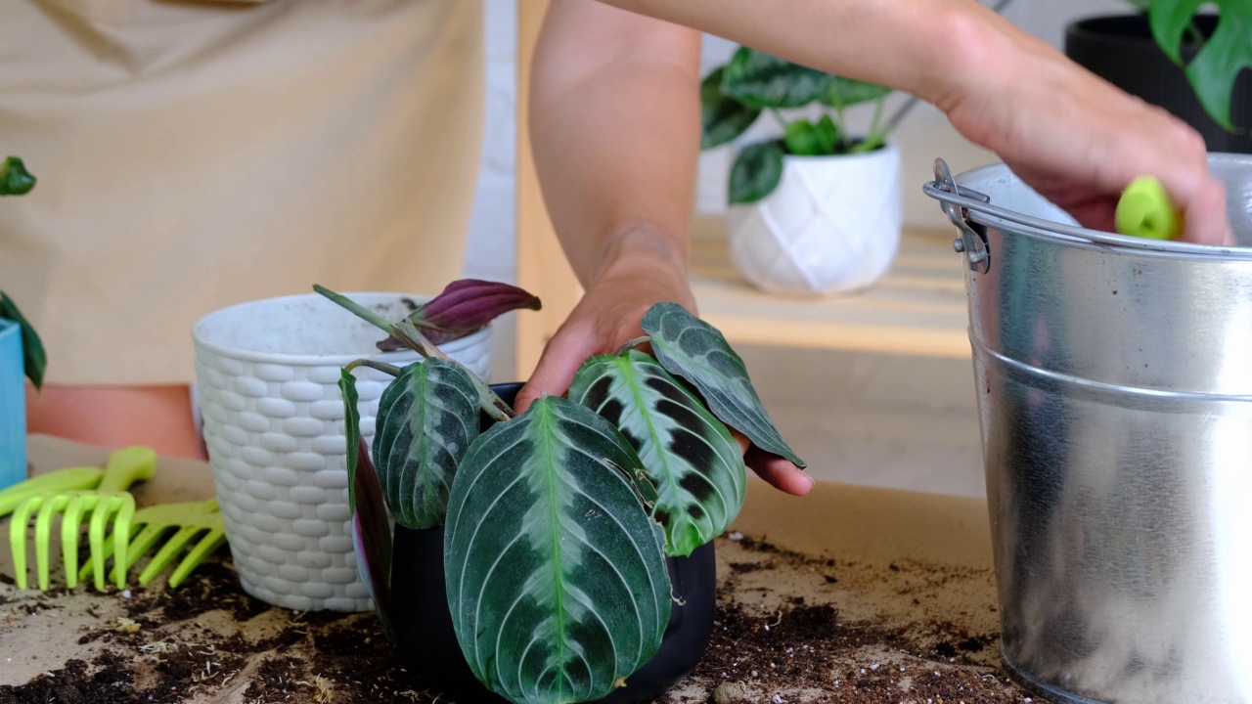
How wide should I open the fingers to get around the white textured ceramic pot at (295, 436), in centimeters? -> roughly 14.0 centimeters
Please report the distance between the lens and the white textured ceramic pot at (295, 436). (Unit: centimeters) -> roughly 81.9 centimeters
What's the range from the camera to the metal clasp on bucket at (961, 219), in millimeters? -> roughly 757 millimeters
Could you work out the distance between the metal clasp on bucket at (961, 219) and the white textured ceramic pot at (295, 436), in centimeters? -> roughly 30.6 centimeters
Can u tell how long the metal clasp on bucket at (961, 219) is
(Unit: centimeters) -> roughly 5.0 centimeters
